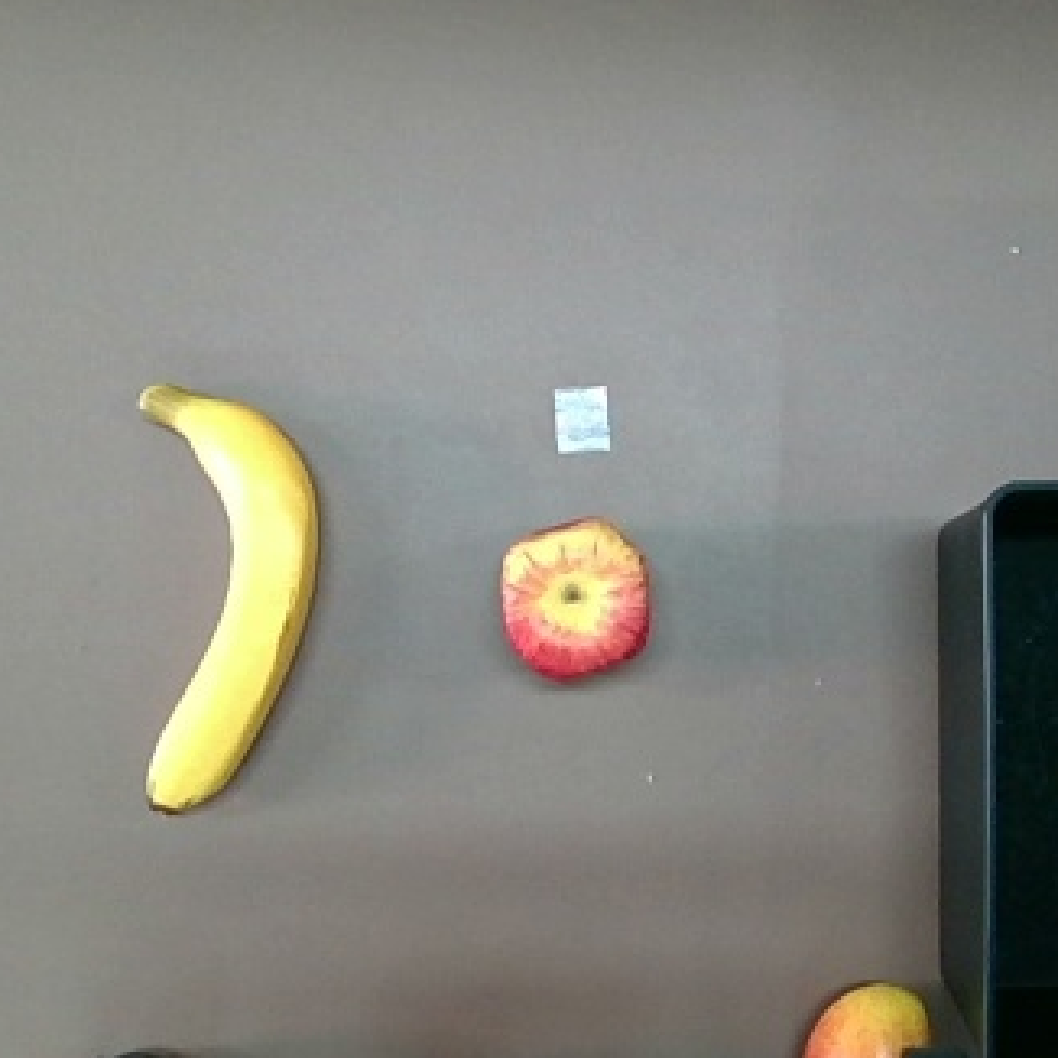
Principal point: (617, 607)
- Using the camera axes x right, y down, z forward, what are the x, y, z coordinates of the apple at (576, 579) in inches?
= (-0.7, -0.5, 20.6)
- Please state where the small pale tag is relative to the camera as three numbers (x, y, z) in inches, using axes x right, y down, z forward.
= (-0.6, -3.6, 22.9)
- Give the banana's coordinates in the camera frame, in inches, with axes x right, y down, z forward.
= (-6.2, -2.3, 21.6)
